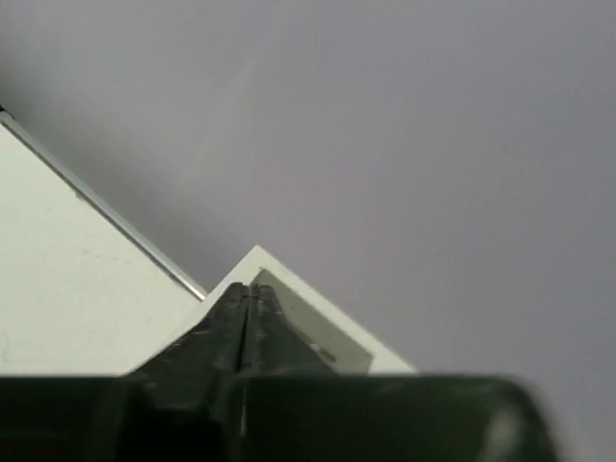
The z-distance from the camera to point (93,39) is 42.4 centimeters.
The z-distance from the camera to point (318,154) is 39.0 centimeters.
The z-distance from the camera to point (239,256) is 44.4 centimeters.
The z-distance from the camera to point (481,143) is 34.9 centimeters.
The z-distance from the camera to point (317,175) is 39.5 centimeters.
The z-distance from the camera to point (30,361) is 28.5 centimeters.
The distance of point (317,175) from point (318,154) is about 1.6 centimeters.
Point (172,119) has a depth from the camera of 42.3 centimeters.
